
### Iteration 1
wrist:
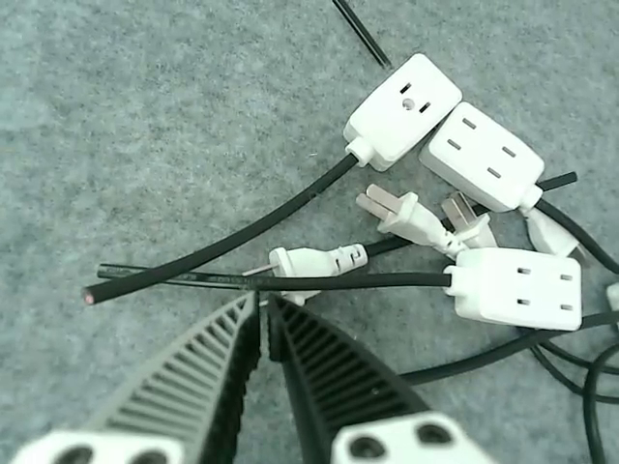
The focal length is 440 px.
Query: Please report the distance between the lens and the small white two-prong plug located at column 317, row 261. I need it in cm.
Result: 17.3 centimetres.
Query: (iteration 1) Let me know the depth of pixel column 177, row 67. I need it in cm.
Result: 19.3 centimetres.
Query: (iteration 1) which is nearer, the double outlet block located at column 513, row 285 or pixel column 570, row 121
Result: The double outlet block located at column 513, row 285.

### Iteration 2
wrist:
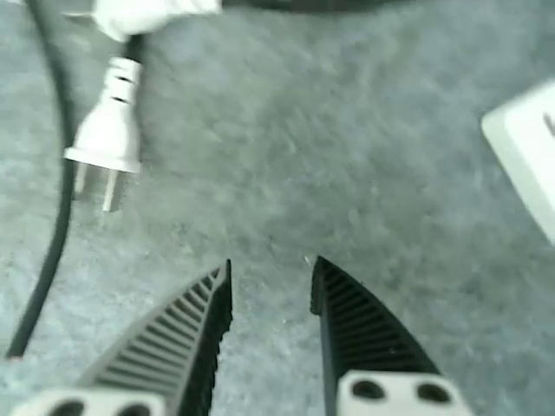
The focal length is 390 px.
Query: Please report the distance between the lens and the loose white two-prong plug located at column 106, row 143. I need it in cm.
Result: 13.4 centimetres.
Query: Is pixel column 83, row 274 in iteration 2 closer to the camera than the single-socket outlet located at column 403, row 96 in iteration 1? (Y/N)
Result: Y.
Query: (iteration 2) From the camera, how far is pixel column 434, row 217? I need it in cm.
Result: 13.1 centimetres.
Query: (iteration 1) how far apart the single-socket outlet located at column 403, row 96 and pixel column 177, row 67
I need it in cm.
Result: 10.0 centimetres.
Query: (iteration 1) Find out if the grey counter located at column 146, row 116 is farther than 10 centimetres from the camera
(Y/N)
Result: Y.
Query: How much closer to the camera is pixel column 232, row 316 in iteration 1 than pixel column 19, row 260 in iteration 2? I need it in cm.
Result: 4.6 centimetres.
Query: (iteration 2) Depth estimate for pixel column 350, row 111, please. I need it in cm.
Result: 13.2 centimetres.
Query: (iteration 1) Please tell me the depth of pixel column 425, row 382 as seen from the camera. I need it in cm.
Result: 18.2 centimetres.
